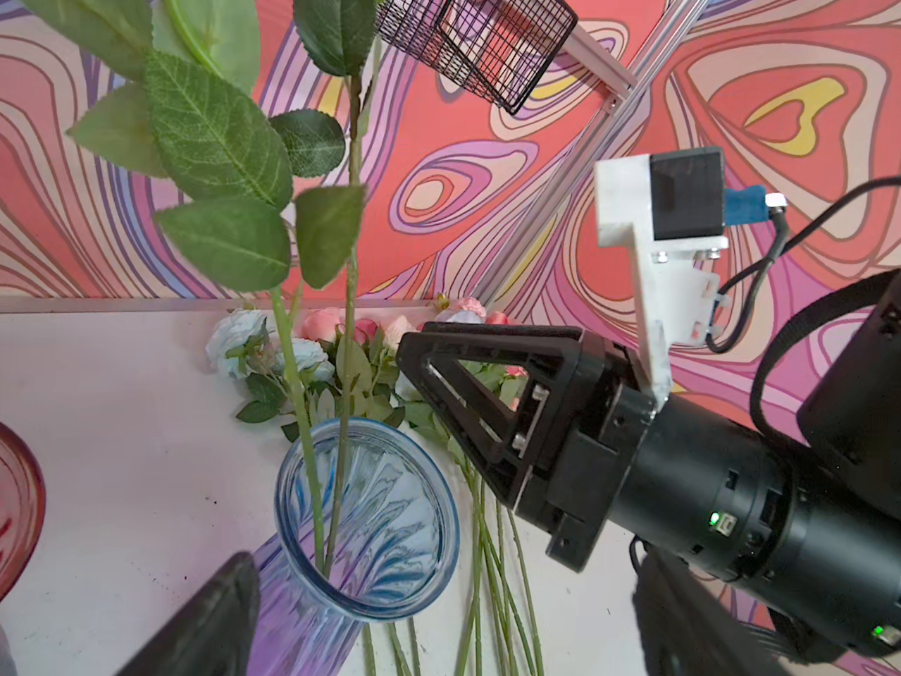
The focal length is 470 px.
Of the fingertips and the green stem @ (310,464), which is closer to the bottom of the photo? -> the fingertips
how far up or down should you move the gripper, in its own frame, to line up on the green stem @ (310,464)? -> 3.3 inches down
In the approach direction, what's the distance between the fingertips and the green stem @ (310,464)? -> 4.7 inches
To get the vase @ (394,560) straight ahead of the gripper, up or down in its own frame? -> down
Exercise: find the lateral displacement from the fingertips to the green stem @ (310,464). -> 2.6 inches to the left
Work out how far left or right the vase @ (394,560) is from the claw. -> 1.0 inches to the left
